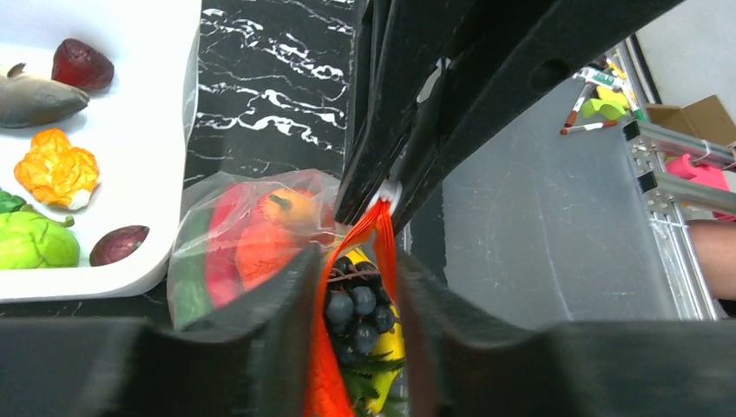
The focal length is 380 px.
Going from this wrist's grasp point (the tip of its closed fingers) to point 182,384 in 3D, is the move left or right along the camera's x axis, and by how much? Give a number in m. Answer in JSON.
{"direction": "left", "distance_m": 0.021}

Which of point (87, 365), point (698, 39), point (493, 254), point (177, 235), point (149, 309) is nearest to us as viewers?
point (87, 365)

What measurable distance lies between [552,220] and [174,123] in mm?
502

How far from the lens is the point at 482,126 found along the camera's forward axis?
10.6cm

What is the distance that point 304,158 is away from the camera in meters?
0.453

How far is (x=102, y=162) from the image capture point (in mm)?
374

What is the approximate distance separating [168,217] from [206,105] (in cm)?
24.9

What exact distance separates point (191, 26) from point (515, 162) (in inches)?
18.19

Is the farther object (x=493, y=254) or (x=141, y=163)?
(x=493, y=254)

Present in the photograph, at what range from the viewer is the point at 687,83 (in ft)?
7.203

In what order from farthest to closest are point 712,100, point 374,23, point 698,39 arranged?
point 698,39 > point 712,100 > point 374,23

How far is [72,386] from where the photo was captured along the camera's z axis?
0.104ft

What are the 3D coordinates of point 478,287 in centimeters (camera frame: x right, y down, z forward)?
(14.3, 9.2, 45.8)

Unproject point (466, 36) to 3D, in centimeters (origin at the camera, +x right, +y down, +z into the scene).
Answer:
(3.0, -5.0, 10.5)

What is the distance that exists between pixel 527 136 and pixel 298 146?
0.371 m

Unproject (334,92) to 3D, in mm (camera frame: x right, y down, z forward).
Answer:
(-36, -163, 510)

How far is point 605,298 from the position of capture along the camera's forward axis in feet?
1.696

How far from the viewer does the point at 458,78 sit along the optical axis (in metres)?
0.109

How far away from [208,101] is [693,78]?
110.83 inches

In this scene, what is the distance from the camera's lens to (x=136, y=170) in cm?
38.2

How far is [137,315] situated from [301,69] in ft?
1.171

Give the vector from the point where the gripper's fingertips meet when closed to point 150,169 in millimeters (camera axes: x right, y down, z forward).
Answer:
(-217, -63, 238)

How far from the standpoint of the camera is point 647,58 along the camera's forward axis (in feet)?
7.982

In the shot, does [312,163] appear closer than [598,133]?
Yes

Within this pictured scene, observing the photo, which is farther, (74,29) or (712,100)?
(712,100)

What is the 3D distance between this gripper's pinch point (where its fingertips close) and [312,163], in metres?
0.320

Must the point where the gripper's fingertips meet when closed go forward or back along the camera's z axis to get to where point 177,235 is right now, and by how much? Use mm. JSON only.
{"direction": "forward", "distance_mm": 80}
